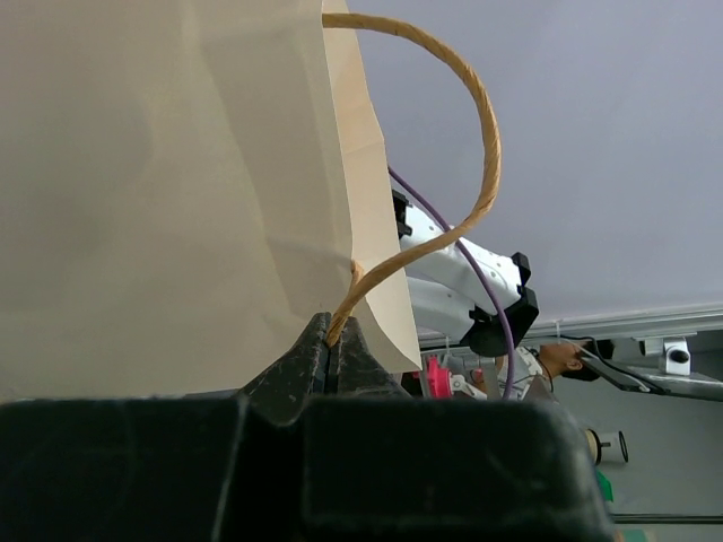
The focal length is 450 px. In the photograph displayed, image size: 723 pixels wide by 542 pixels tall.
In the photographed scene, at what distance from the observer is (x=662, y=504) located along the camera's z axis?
2.579 meters

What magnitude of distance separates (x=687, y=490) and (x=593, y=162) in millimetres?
2865

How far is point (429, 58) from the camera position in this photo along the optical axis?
2.422 ft

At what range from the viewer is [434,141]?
78.7 centimetres

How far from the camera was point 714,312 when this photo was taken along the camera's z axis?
0.762 meters

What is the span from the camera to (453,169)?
79.9cm

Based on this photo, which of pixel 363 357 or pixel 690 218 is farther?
pixel 690 218

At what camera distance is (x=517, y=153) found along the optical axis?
2.499 ft

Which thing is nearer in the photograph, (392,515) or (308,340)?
(392,515)

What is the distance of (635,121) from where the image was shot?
701mm

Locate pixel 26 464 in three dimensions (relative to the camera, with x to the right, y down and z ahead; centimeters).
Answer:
(-2.3, 1.3, 3.1)

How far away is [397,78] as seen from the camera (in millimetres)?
762

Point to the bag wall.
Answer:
[171, 192]

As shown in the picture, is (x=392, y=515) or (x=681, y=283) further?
(x=681, y=283)

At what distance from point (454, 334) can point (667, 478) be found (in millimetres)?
3002

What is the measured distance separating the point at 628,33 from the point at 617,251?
35.1 cm

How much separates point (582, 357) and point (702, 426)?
304.1cm

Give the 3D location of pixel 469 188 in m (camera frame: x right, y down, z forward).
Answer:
(0.212, -0.159, 0.806)
